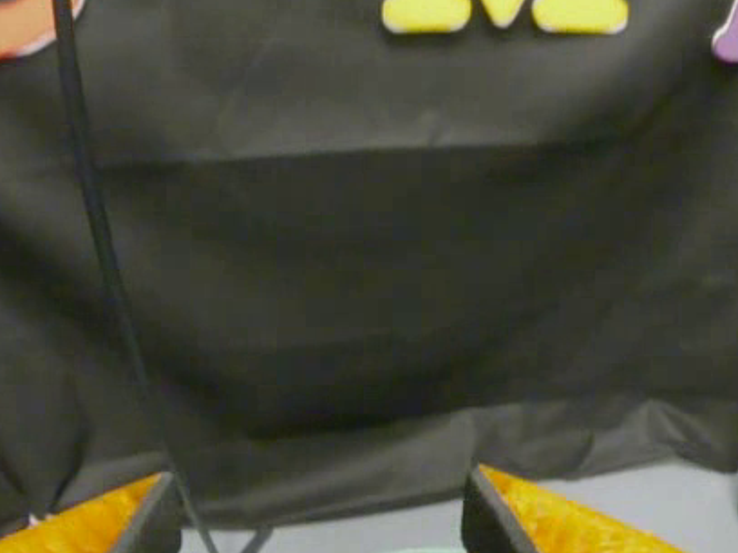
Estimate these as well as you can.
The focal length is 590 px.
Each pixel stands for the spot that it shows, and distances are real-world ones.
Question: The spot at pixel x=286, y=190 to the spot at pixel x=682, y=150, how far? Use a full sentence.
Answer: The estimated distance from the spot at pixel x=682, y=150 to the spot at pixel x=286, y=190 is 572mm.

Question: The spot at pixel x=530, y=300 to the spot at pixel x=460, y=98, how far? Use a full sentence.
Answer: The estimated distance from the spot at pixel x=460, y=98 to the spot at pixel x=530, y=300 is 385mm.

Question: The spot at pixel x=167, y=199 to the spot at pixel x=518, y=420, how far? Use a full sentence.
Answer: The estimated distance from the spot at pixel x=518, y=420 to the spot at pixel x=167, y=199 is 800mm.

